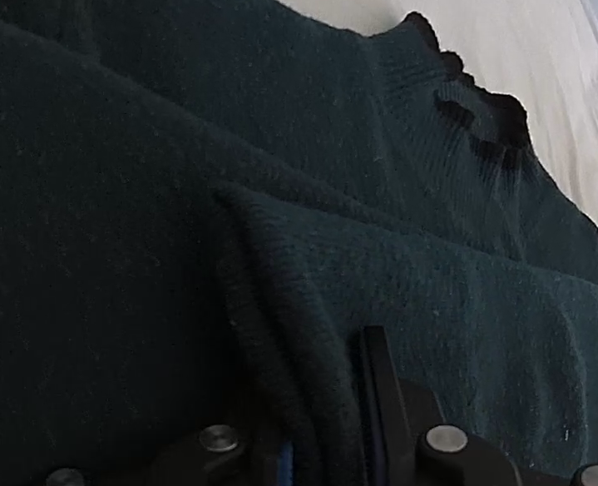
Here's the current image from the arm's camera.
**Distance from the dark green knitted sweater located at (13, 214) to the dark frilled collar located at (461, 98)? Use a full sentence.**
From the dark frilled collar located at (461, 98) to the dark green knitted sweater located at (13, 214) it is 20.3 cm.

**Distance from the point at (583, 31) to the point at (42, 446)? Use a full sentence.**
From the point at (42, 446) to the point at (583, 31) it is 78.4 cm.

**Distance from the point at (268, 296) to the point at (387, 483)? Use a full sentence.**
From the point at (387, 483) to the point at (268, 296) it is 4.2 cm.

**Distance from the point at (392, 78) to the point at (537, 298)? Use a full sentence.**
From the point at (537, 298) to the point at (392, 78) it is 10.9 cm.

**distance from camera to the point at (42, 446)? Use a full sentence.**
From the viewpoint of this photo, the point at (42, 446) is 7.3 cm away.

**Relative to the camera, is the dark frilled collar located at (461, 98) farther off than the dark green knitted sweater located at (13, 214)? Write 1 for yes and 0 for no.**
1

